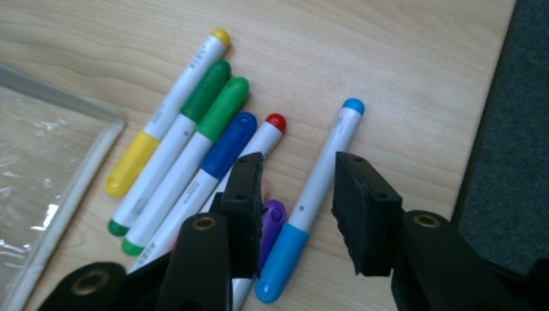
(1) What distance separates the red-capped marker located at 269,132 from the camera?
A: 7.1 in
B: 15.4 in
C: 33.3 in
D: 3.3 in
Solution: A
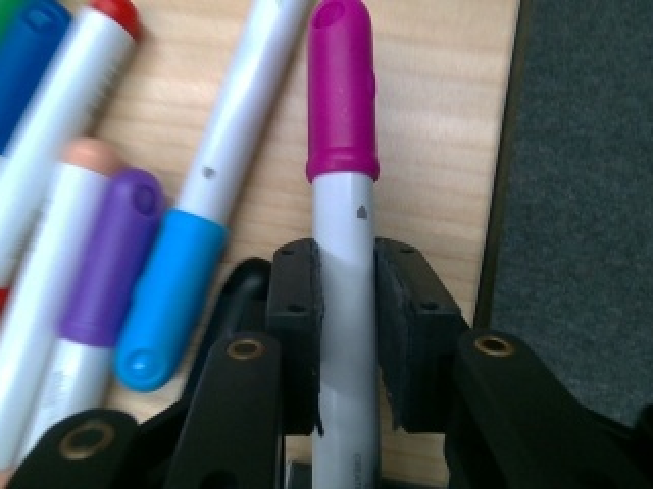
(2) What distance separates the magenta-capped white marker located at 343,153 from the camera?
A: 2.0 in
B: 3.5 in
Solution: B
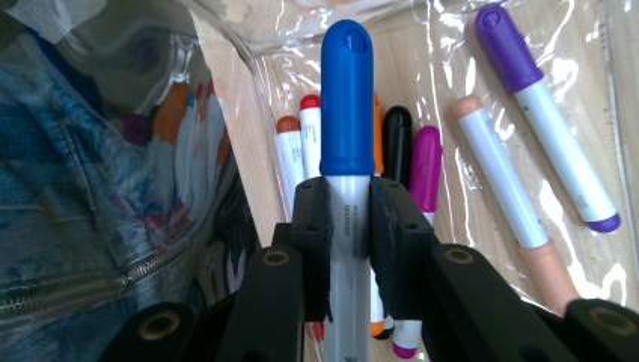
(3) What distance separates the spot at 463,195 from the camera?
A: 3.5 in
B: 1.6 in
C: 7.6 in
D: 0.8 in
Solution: C
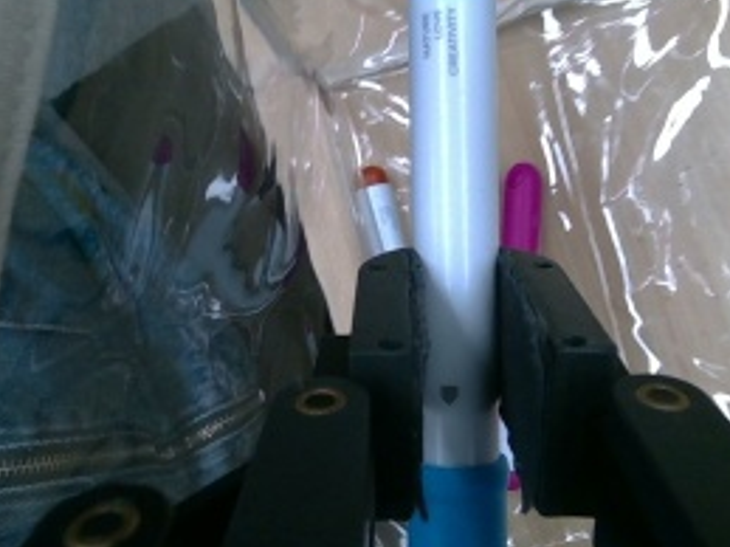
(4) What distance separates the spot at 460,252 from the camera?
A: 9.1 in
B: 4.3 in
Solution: B
